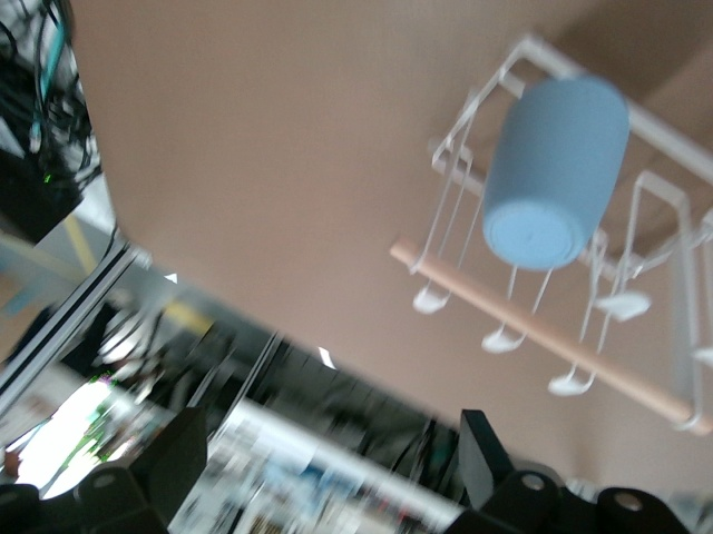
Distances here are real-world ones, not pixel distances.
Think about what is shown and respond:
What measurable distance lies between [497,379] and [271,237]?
0.441 m

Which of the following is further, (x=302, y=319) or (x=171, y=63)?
(x=302, y=319)

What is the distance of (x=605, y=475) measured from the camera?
0.877 metres

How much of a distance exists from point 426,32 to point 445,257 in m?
0.268

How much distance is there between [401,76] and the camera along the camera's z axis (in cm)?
36.3

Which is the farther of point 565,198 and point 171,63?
point 171,63

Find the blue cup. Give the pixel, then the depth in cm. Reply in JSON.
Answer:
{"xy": [554, 171], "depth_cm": 21.7}

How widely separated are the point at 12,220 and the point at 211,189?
367 mm

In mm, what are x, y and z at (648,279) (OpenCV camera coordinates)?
(294, 8, 435)

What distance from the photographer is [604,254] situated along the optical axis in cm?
42.5

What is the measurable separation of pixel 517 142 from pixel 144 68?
0.428 meters

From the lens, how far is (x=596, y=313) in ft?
1.666

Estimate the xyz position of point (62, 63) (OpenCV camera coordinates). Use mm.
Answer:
(-354, -248, 510)

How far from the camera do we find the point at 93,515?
0.091m

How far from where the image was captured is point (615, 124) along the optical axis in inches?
9.15

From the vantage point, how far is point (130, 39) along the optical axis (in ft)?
1.457

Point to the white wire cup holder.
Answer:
(535, 327)

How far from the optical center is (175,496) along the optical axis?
0.413ft

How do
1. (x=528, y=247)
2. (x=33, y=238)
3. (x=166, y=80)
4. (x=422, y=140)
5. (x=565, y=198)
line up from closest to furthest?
1. (x=565, y=198)
2. (x=528, y=247)
3. (x=422, y=140)
4. (x=166, y=80)
5. (x=33, y=238)
